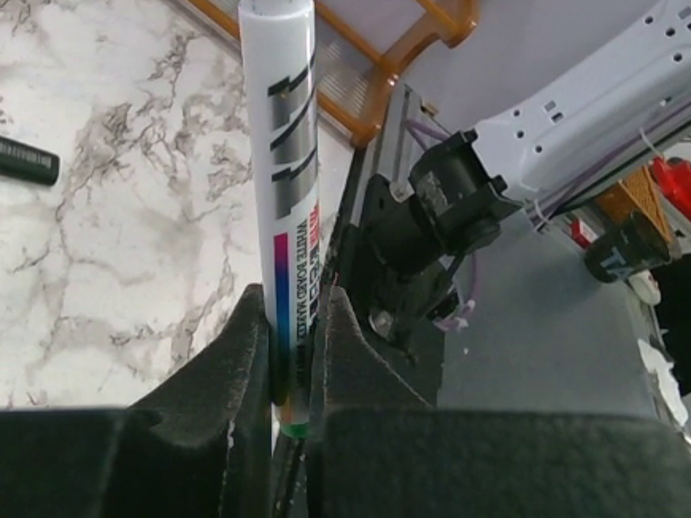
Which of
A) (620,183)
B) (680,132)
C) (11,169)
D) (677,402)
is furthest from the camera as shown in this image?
(620,183)

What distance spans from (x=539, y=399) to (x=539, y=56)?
16.23 inches

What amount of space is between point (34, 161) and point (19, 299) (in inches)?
3.65

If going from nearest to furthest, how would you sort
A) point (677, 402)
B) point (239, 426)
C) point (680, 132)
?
1. point (239, 426)
2. point (680, 132)
3. point (677, 402)

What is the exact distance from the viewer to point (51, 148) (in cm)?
41.5

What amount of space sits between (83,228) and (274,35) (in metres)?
0.36

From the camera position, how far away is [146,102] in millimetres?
498

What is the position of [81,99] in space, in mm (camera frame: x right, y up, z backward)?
(-198, 120, -455)

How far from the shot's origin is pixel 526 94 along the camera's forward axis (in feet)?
2.63

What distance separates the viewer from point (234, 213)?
1.646ft

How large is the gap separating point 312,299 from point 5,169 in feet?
1.11

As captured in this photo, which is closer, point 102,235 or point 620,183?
point 102,235

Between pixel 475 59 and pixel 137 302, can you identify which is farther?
pixel 475 59

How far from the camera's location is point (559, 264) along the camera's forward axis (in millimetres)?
871

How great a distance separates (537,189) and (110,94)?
343mm

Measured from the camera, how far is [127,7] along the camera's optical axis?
21.33 inches

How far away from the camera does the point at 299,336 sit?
115 millimetres

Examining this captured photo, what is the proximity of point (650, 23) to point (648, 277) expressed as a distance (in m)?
0.67

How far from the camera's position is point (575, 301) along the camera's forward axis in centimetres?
84.4

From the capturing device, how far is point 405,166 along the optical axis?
0.73 m

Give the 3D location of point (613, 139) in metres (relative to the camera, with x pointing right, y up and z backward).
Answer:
(0.201, 0.090, -0.465)

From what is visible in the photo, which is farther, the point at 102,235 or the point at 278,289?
the point at 102,235

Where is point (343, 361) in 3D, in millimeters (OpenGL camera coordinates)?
(0, -16, -99)
